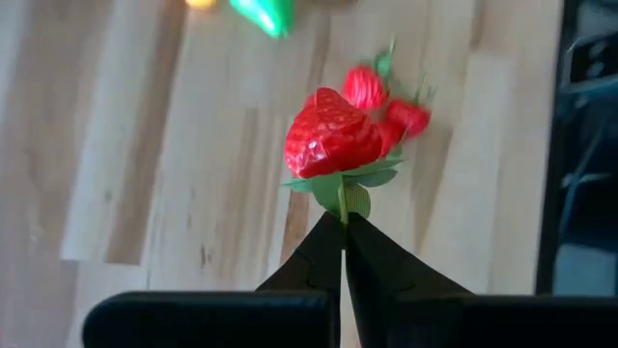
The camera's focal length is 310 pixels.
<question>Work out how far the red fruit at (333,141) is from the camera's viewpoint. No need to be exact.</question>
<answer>Approximately 9cm.</answer>
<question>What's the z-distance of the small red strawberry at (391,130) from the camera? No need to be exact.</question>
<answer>Approximately 22cm.</answer>
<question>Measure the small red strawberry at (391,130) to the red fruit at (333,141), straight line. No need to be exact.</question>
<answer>Approximately 13cm.</answer>
